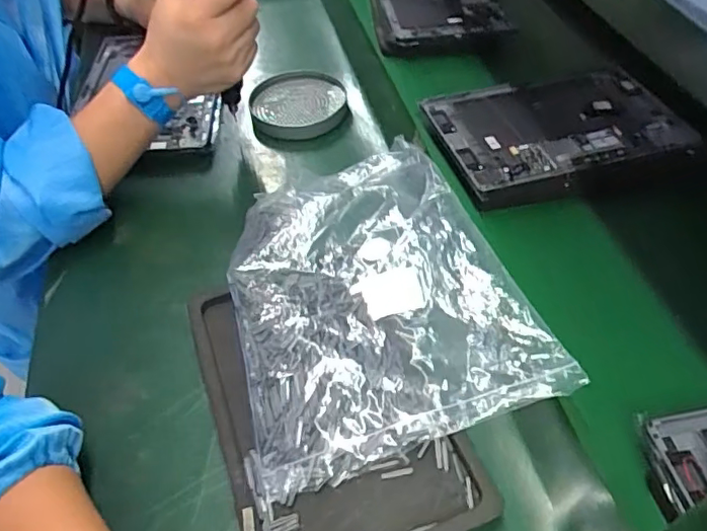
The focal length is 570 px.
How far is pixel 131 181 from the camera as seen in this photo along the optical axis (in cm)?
60.3

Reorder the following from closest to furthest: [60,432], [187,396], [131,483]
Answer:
[60,432]
[131,483]
[187,396]

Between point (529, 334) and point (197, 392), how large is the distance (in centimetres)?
25.5

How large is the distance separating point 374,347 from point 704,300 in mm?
357

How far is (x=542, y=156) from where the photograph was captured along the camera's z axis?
57.7 centimetres

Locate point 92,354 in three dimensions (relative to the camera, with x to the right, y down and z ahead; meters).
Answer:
(-0.213, 0.072, 0.463)

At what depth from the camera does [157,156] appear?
61.3 centimetres

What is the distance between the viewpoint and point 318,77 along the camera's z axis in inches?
27.54

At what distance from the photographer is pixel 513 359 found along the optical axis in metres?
0.41

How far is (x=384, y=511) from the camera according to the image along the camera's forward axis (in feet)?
1.19

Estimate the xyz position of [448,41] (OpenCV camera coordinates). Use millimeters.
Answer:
(128, -304, 769)

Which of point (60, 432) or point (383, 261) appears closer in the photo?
point (60, 432)

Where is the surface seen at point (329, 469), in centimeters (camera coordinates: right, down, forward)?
(-1.6, 13.4, 37.4)

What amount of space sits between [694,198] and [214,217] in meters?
0.48

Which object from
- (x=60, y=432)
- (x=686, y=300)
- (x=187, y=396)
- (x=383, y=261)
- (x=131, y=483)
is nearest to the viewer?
(x=60, y=432)

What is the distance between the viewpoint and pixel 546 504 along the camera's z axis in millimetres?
371

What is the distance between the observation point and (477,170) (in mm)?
562

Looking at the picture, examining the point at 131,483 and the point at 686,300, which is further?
the point at 686,300

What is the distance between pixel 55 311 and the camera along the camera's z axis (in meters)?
0.49

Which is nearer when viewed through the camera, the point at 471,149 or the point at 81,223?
the point at 81,223

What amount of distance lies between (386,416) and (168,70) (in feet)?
1.21

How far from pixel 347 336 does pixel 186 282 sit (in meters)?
0.17

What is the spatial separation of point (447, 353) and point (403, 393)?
0.155ft
